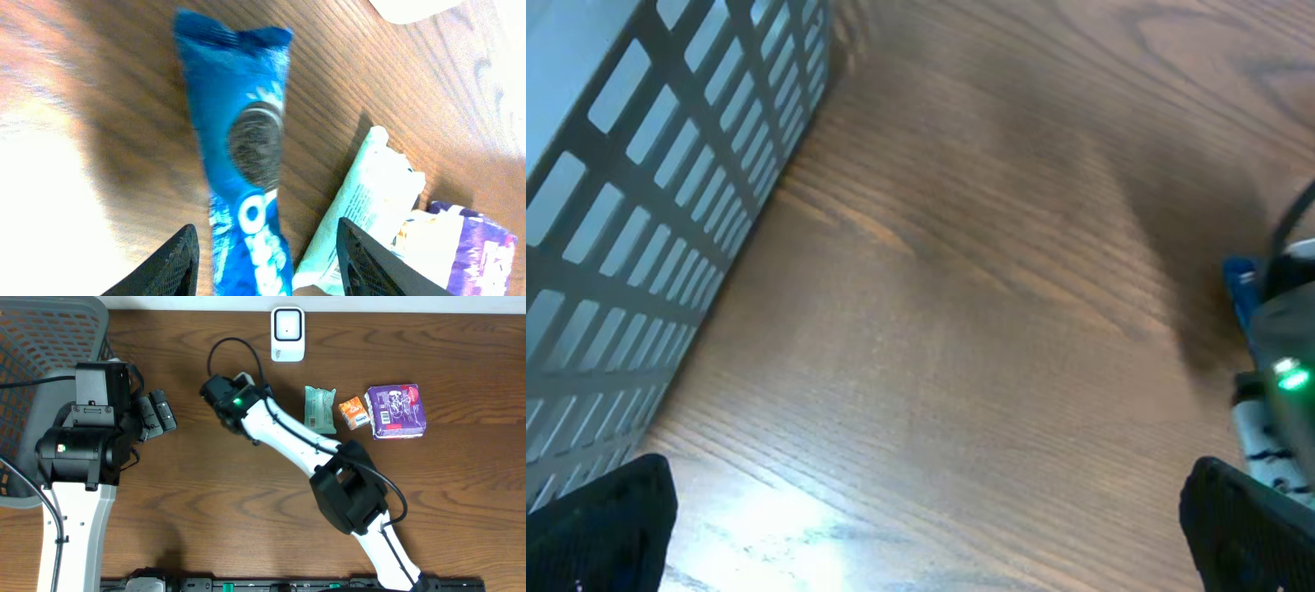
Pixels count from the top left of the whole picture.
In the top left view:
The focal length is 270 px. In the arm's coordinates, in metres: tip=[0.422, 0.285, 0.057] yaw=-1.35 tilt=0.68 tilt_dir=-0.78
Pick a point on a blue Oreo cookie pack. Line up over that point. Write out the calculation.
Blue Oreo cookie pack: at (246, 156)
Where the gripper would land: (197, 202)
Gap right in the picture ~ 0.009 m
Gap up in the picture ~ 0.029 m
Picture right, in the arm's axes = (cos(yaw), sin(yaw)) = (cos(-1.35), sin(-1.35)) = (0.219, -0.976)
Picture up, in the arm's axes = (-sin(yaw), cos(yaw)) = (0.976, 0.219)
Move = gap right * picture right + gap up * picture up = 0.009 * (0.219, -0.976) + 0.029 * (0.976, 0.219) = (0.030, -0.002) m
New position = tip + move = (0.422, 0.285) + (0.030, -0.002) = (0.452, 0.283) m
Distance to move = sqrt(0.030**2 + (-0.002)**2) = 0.030 m
Lined up to begin with (within 0.02 m)? 0.030 >= 0.02, so no
